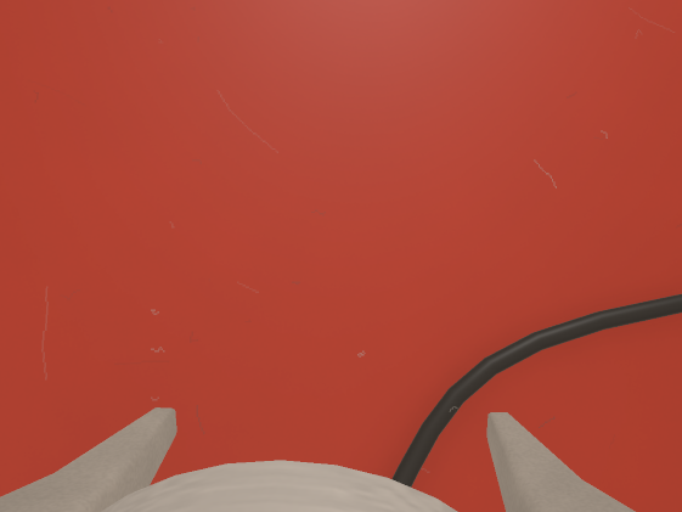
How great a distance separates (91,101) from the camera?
0.558 feet

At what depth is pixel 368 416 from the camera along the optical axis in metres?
0.160

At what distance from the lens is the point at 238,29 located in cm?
17.7

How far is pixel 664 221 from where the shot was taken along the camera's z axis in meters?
0.177

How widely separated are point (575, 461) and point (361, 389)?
0.059 meters

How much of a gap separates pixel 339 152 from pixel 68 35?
0.076m

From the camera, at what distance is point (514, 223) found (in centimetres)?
17.3

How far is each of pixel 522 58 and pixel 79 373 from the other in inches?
5.67

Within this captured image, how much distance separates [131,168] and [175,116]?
0.018m

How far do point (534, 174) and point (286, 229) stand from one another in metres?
0.070

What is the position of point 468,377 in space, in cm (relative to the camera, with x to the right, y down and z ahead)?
(3.2, 3.1, 16.0)

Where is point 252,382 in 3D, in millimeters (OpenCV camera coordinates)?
(-22, 31, 160)

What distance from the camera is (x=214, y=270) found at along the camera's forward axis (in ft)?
0.539

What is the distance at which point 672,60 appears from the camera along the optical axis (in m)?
0.188

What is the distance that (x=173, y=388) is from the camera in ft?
0.518

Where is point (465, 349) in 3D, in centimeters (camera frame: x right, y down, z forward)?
(3.2, 2.4, 16.5)

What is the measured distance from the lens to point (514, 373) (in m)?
0.165
